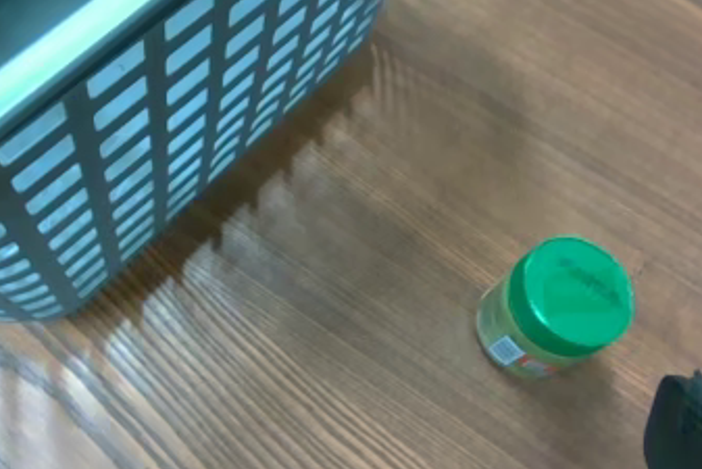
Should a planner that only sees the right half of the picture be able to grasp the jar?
yes
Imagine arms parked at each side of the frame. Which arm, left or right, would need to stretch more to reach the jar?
left
